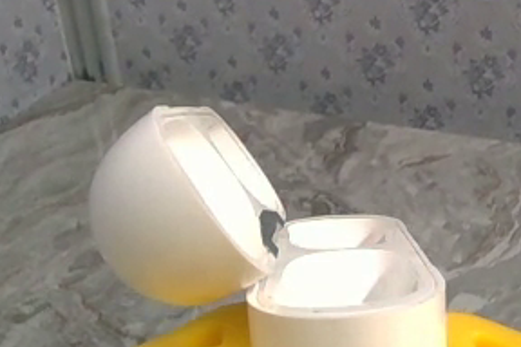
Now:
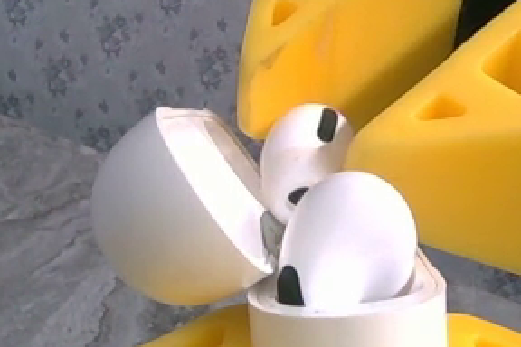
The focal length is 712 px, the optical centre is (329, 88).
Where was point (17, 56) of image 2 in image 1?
[145, 34]
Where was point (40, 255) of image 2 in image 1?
hidden
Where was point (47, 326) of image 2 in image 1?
hidden
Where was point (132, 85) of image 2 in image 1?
[253, 36]
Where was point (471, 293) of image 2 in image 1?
out of view
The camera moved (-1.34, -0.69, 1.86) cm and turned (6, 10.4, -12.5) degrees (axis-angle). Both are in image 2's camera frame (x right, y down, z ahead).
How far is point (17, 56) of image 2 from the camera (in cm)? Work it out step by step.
Same point in image 1: (145, 34)
Lens distortion: small
With the camera's turn undone = (145, 34) rotated by (-6, -10.4, 12.5) degrees = (10, 52)
Shift in x = 10 - 17 = -7 px, too small to triangulate
Depth by eye ≈ 80.9 cm
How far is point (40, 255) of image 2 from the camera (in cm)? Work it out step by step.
Same point in image 1: hidden, so can't triangulate
Depth by eye ≈ 54.6 cm
